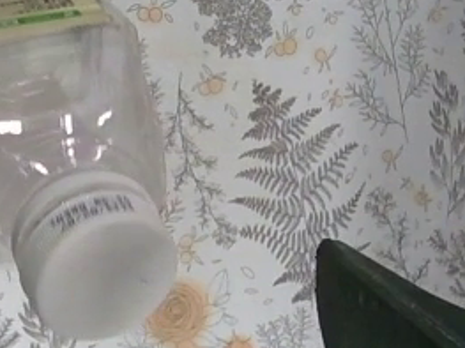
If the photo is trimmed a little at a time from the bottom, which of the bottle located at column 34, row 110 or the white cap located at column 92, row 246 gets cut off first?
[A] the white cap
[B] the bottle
[A]
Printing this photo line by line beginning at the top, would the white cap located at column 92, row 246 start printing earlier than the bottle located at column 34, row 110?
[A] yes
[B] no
[B]
